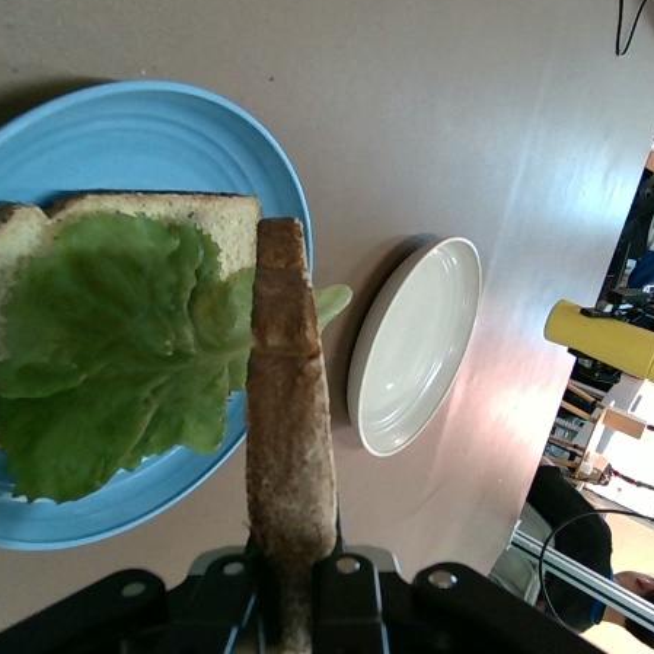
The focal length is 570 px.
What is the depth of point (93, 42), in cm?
20.6
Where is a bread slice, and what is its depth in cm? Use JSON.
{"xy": [290, 446], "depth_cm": 11.8}
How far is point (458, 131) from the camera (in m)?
0.460
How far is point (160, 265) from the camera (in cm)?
21.2
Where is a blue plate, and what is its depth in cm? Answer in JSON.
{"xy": [134, 136], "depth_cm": 22.2}
